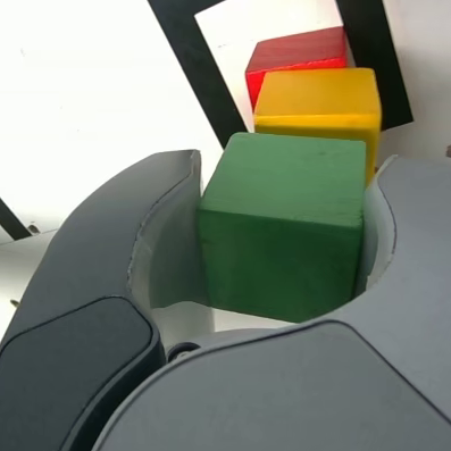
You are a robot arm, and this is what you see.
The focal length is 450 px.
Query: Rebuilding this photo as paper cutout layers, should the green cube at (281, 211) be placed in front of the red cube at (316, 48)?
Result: Yes
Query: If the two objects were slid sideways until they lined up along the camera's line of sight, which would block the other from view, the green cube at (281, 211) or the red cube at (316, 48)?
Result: The green cube
